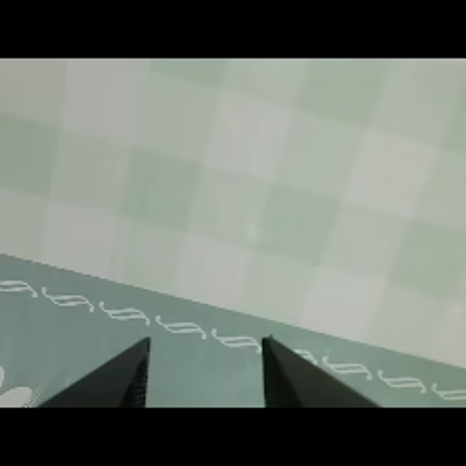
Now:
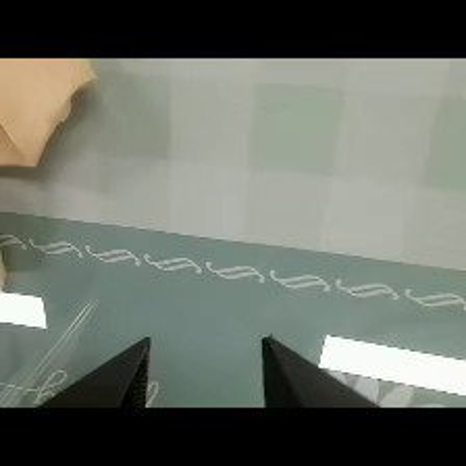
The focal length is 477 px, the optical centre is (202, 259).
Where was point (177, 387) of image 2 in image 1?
out of view
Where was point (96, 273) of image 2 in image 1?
[212, 354]
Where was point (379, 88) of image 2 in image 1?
out of view
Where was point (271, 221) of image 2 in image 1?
[390, 327]
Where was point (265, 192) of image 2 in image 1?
[392, 302]
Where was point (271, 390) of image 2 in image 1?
on the gripper
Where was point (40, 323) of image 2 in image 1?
hidden
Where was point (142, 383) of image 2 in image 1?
on the gripper
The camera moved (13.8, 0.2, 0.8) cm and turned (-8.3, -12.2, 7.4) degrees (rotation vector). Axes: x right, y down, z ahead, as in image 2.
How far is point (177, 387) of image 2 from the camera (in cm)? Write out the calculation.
In image 1: out of view, so can't triangulate
Depth ≈ 31.3 cm
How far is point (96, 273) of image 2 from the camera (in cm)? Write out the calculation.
In image 1: (212, 354)
Lens distortion: small
Without the rotation = (212, 354) rotated by (8.3, 12.2, -7.4) degrees = (322, 277)
Shift in x = 322 - 96 = 226 px
Pixels from centre = 322 - 202 = 120 px
Depth = (focal length × move right - pixels from centre × move ahead) / shift = (477 × 13.8 - 120 × 0.8) / 226 = (6582.6 - 96) / 226 = 6486.6 / 226 = 28.7 cm
